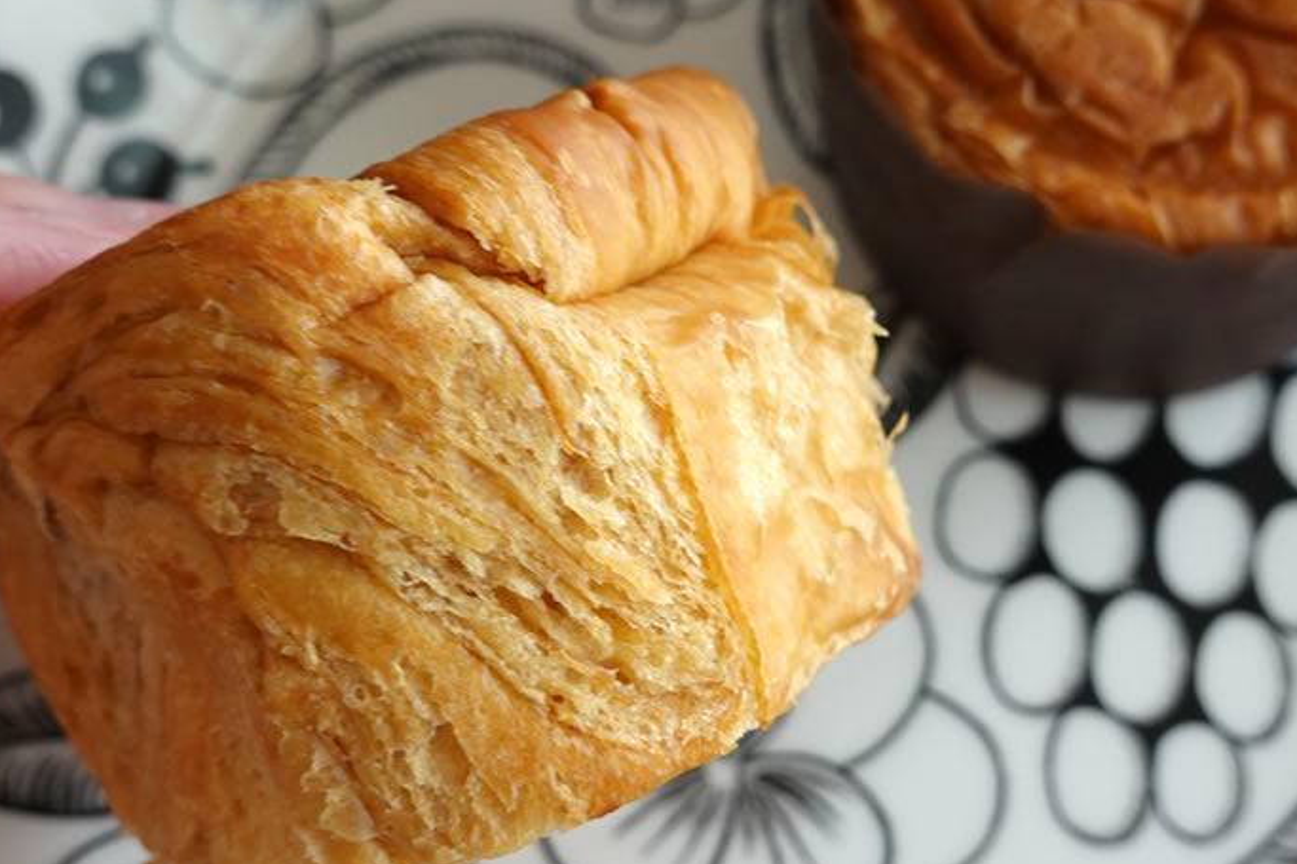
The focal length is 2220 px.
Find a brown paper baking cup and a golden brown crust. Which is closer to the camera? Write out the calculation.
Brown paper baking cup: at (1011, 230), depth ≈ 21.0 cm
Golden brown crust: at (439, 494), depth ≈ 14.9 cm
Comparison: 14.9 < 21.0
Closer to the camera: golden brown crust
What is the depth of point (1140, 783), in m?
0.219
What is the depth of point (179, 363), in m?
0.153
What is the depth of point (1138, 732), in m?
0.221
